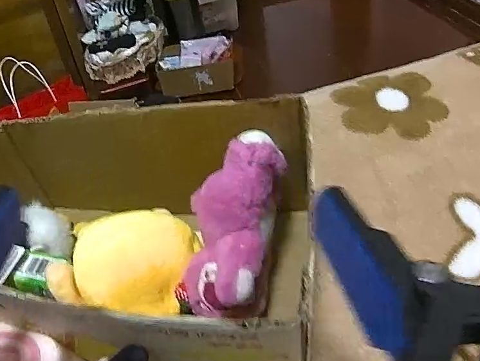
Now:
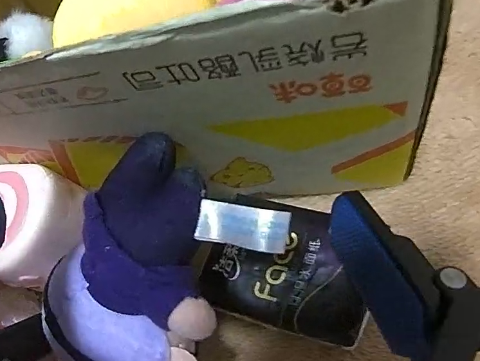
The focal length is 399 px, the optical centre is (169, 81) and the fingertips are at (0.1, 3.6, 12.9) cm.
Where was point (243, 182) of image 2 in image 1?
out of view
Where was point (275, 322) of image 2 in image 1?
out of view
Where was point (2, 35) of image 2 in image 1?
[24, 219]
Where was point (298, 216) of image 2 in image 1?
out of view
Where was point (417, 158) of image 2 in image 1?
out of view
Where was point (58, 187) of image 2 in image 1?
[63, 356]
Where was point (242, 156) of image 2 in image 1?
out of view
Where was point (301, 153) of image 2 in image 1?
out of view
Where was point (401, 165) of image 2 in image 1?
out of view
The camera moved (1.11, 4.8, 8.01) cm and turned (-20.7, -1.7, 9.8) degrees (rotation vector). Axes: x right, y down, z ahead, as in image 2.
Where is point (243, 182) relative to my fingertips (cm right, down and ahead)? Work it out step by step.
In image 1: out of view, so can't triangulate
Depth ≈ 14.3 cm
Right of the camera ≈ 2.8 cm
Down from the camera ≈ 3.7 cm
Offset = (right, down, depth) - fingertips = (2.8, 3.7, 14.3) - (0.1, 3.6, 12.9) = (2.7, 0.1, 1.4) cm
Between the fingers? maybe
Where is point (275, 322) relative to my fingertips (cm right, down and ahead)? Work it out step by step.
In image 1: out of view, so can't triangulate
Depth ≈ 11.5 cm
Right of the camera ≈ 3.6 cm
Down from the camera ≈ 8.3 cm
Offset = (right, down, depth) - fingertips = (3.6, 8.3, 11.5) - (0.1, 3.6, 12.9) = (3.5, 4.7, -1.4) cm
Between the fingers? no
